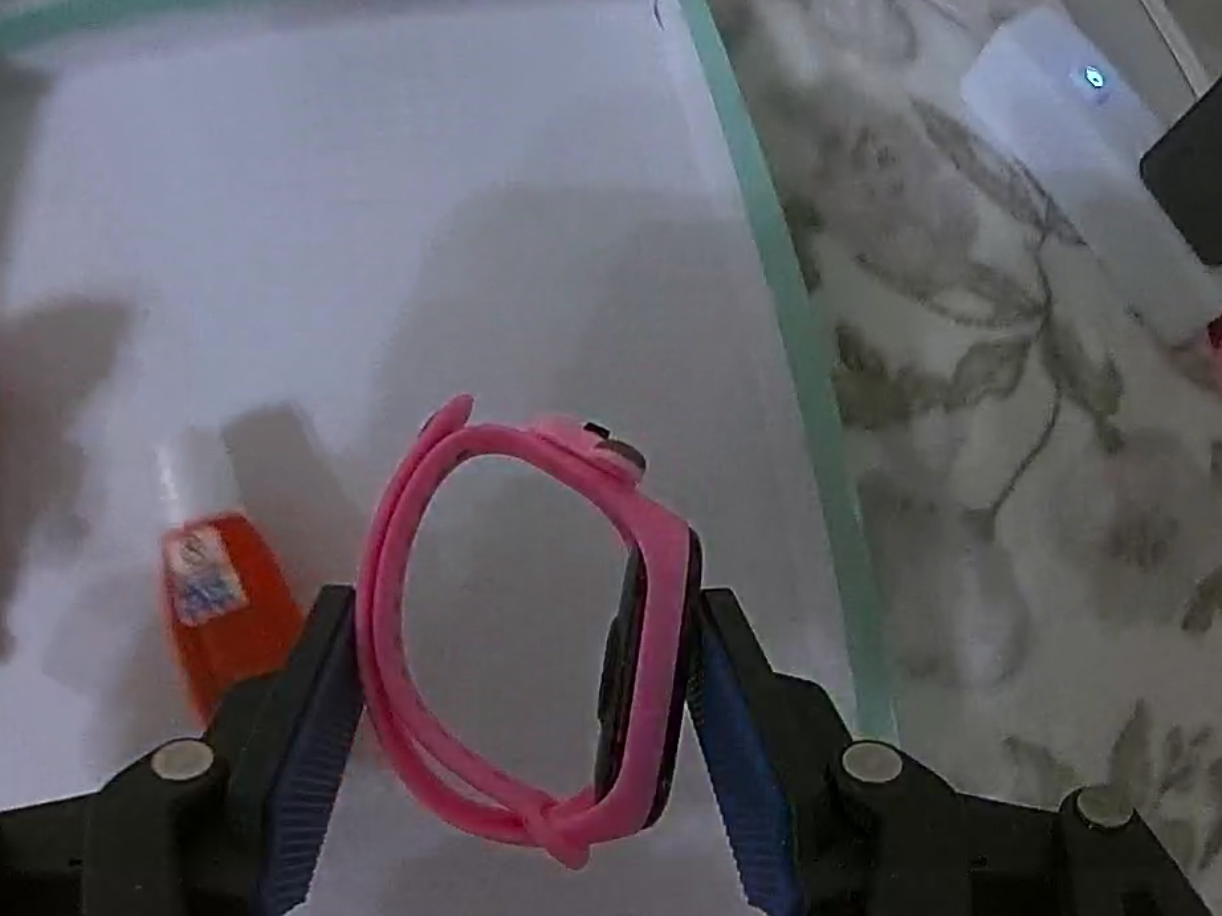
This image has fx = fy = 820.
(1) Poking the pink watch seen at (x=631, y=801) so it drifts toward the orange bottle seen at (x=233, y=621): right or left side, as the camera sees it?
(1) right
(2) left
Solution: (1) right
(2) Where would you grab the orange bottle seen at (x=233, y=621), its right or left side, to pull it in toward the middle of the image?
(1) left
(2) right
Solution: (2) right
